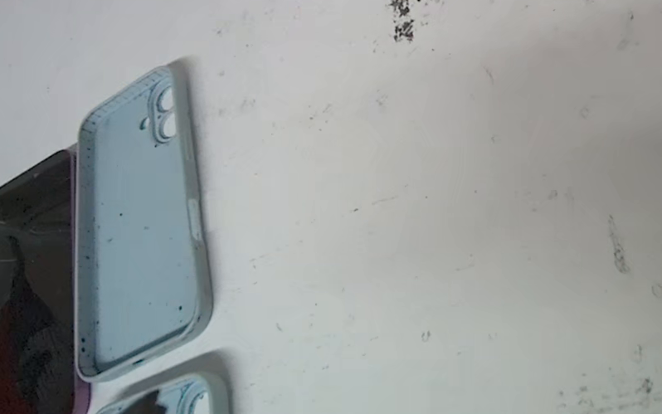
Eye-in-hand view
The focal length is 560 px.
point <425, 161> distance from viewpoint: 0.26 meters
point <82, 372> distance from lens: 0.32 meters
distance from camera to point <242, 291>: 0.29 meters
